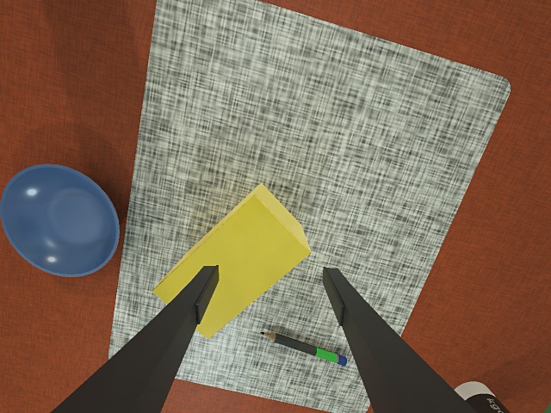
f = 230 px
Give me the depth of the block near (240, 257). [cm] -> 17.2 cm.
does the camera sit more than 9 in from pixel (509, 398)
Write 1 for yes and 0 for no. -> 1
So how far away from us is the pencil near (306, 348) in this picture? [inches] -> 10.5 in.
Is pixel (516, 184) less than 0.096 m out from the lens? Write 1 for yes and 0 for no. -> 0
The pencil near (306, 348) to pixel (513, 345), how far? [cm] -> 25.2 cm.
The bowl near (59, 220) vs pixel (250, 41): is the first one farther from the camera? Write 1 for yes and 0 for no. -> 1
